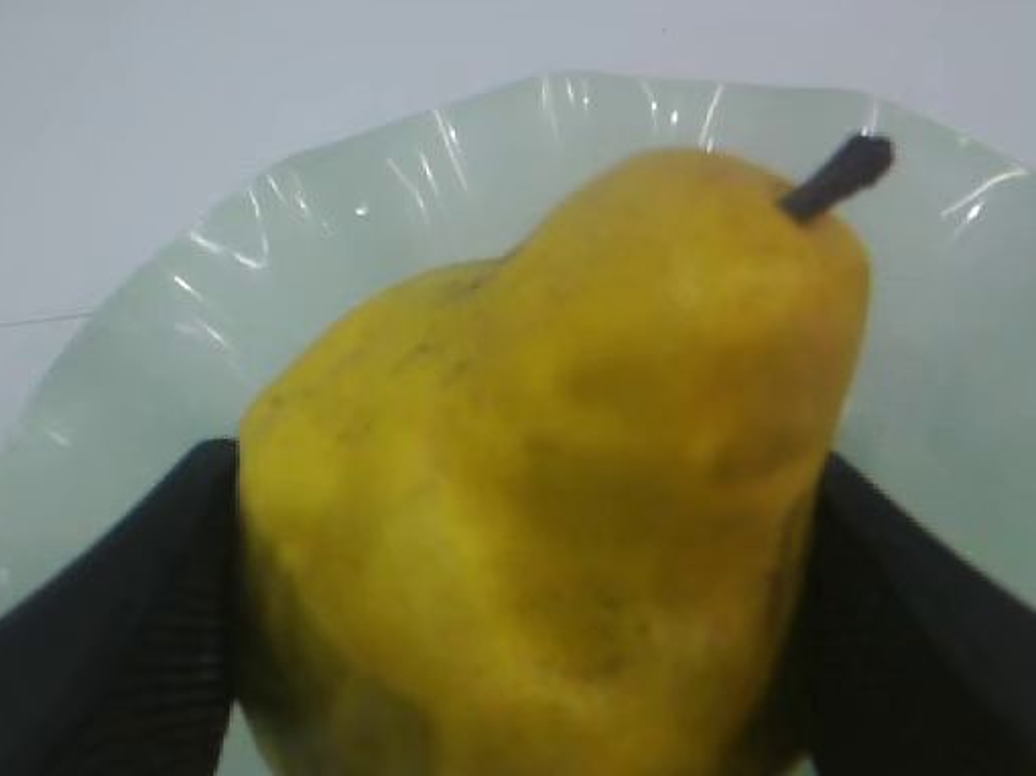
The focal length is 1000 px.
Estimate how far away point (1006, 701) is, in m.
0.070
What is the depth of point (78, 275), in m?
0.295
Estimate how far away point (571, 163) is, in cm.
23.7
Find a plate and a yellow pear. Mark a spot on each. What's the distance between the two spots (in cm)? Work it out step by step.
Plate: at (998, 409), depth ≈ 19.5 cm
Yellow pear: at (529, 480), depth ≈ 8.5 cm
Offset across the image ≈ 9.5 cm
Depth offset = 19.5 − 8.5 = 11.0 cm
Straight-line distance = √(offset across the image² + depth offset²) = √(9.5² + 11.0²) = 14.5 cm
